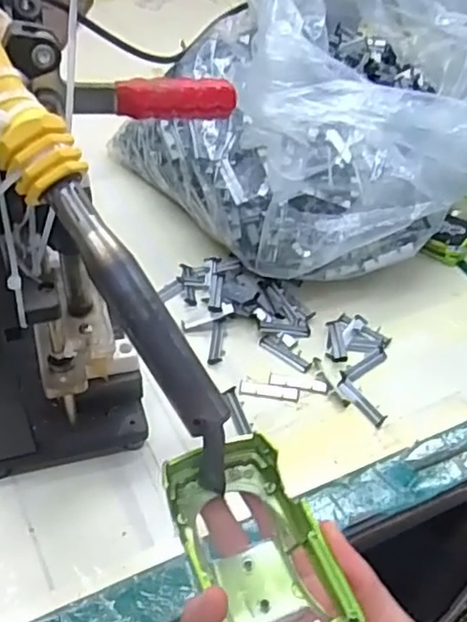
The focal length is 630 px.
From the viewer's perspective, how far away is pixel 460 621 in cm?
51.9

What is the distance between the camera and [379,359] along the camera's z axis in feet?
1.591

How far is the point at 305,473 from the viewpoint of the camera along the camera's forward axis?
1.349 feet

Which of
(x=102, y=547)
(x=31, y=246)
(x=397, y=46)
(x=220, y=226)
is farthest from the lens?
(x=397, y=46)

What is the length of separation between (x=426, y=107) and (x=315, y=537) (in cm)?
32.4

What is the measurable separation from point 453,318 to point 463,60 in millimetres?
202

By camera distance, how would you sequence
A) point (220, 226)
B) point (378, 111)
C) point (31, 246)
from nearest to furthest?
point (31, 246), point (378, 111), point (220, 226)

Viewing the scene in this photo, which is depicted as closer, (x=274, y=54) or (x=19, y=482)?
(x=19, y=482)

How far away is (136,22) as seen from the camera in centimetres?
87.7

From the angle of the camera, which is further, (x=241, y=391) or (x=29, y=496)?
(x=241, y=391)

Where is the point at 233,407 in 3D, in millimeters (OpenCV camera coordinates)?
(0, 70, 442)

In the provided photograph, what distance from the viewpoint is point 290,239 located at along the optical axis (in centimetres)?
48.0

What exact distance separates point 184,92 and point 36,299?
119mm

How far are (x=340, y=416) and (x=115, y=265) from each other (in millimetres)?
254

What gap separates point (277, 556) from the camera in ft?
0.876

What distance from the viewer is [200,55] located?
54.8 cm

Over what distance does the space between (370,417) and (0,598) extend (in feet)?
0.884

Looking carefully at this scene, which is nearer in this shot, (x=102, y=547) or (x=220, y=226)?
(x=102, y=547)

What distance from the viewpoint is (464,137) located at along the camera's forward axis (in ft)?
1.533

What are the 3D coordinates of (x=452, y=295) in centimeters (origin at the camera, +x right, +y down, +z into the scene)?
(18.4, -1.1, 54.4)

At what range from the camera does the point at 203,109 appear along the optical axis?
0.992 ft

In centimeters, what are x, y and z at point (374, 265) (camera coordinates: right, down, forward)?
(11.4, -3.6, 52.2)

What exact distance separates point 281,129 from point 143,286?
0.236 metres
